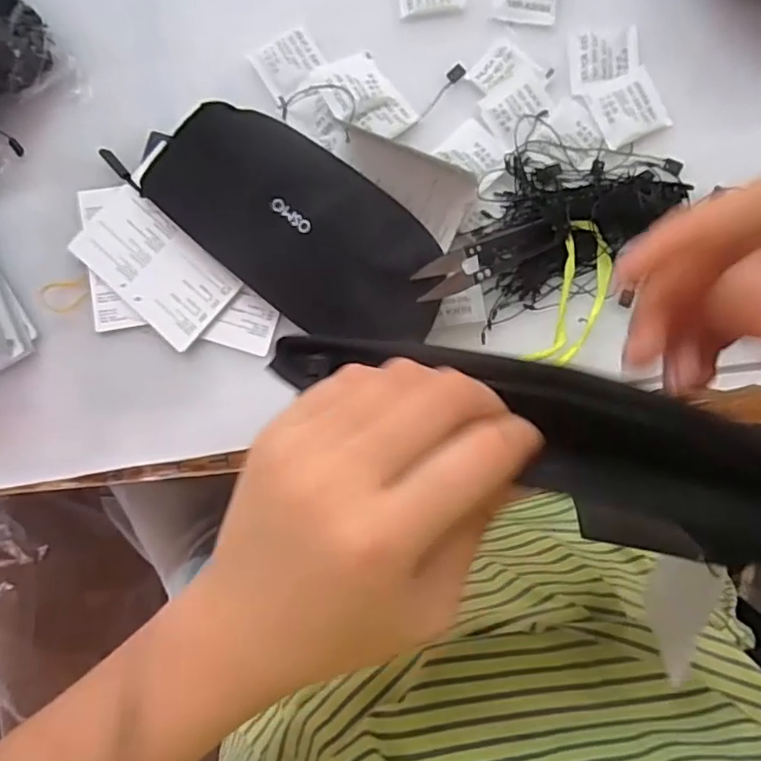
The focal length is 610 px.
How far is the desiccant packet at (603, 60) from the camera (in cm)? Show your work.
Endpoints: (568, 65), (639, 57)
Real size ≈ 4.2 cm
Size in pixels = √((639 − 568)² + (65 − 57)²) = 71 px
Distance from the camera = focal length × real size / size in pixels = 610 × 4.2 / 71 = 36.1 cm
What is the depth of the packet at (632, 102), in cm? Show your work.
Endpoints: (594, 121), (658, 92)
Real size ≈ 4.1 cm
Size in pixels = √((658 − 594)² + (121 − 92)²) = 70 px
Distance from the camera = focal length × real size / size in pixels = 610 × 4.1 / 70 = 35.7 cm
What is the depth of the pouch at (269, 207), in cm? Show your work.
Endpoints: (179, 126), (431, 329)
Real size ≈ 18.5 cm
Size in pixels = √((431 − 179)² + (329 − 126)²) = 324 px
Distance from the camera = focal length × real size / size in pixels = 610 × 18.5 / 324 = 34.8 cm
